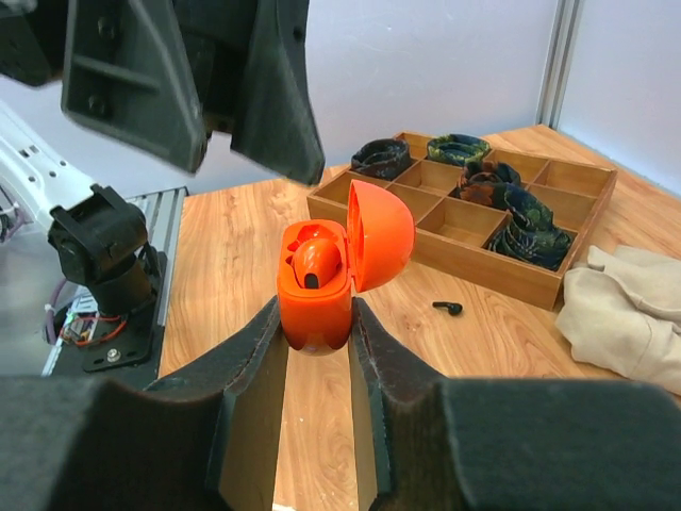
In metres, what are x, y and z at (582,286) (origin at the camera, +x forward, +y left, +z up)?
(0.388, -0.232, -0.032)

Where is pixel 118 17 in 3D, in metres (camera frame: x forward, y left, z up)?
(0.163, 0.087, 0.094)

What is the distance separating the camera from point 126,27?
0.162 meters

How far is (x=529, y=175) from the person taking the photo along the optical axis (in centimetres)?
62.6

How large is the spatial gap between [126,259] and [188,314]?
0.319 ft

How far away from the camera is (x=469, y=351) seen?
1.354 feet

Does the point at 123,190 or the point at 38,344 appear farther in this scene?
the point at 123,190

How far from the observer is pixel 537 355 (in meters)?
0.401

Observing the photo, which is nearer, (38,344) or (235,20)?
(235,20)

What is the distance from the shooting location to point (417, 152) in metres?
0.740

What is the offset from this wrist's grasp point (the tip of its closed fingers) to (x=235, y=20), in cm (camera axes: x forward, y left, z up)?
(4.8, 4.2, 13.1)

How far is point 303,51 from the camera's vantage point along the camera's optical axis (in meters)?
0.194

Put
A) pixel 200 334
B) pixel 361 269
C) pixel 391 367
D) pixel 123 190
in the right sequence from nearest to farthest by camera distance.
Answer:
pixel 391 367 < pixel 361 269 < pixel 200 334 < pixel 123 190

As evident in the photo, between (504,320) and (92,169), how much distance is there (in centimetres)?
70.9

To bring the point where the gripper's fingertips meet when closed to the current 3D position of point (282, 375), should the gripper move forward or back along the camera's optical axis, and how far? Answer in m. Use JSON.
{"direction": "back", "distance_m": 0.025}

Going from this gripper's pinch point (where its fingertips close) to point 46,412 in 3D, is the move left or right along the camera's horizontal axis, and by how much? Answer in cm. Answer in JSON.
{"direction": "left", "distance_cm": 1.7}

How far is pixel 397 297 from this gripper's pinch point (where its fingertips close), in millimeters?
345

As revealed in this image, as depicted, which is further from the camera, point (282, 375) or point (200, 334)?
point (200, 334)

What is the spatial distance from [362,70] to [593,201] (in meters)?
0.427

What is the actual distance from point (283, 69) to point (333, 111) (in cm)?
59.3

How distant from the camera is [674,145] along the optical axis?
1.969ft

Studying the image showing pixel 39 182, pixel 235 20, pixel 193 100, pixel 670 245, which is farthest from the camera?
pixel 670 245

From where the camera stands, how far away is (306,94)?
183 millimetres

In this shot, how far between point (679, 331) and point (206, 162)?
0.706m

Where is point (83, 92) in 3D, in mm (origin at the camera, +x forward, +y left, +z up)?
(166, 103, 65)

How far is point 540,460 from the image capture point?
3.0 centimetres

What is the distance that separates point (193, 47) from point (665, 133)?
69.9 cm
